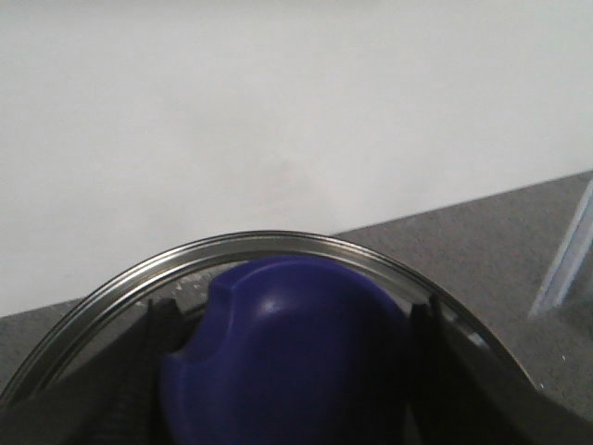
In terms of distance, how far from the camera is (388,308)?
0.377 ft

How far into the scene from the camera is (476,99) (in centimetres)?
48.2

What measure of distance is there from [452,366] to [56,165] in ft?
1.066

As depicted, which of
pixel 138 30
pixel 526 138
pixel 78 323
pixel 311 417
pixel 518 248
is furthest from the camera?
pixel 526 138

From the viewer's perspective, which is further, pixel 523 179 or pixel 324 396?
pixel 523 179

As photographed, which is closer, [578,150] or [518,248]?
[518,248]

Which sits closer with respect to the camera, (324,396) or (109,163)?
(324,396)

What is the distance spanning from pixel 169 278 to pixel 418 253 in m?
0.335

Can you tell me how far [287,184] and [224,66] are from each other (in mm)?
126

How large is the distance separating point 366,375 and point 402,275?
96 mm

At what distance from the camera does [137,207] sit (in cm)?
37.8

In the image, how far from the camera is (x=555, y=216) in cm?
54.1

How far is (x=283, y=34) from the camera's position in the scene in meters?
0.359

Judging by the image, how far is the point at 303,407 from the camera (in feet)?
0.340

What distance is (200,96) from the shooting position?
35.4cm

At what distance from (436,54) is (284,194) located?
194 mm

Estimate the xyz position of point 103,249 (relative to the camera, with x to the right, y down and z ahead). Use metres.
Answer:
(-0.163, 0.038, 0.386)

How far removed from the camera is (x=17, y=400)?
0.153 meters

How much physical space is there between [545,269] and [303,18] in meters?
0.342

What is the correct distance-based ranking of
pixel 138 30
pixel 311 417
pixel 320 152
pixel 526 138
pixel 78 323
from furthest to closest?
pixel 526 138, pixel 320 152, pixel 138 30, pixel 78 323, pixel 311 417

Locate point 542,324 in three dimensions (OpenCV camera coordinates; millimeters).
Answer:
(217, 106, 407)

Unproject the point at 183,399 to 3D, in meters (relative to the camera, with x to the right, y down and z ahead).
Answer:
(-0.023, 0.040, 0.094)

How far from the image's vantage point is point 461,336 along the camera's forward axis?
9.5 cm
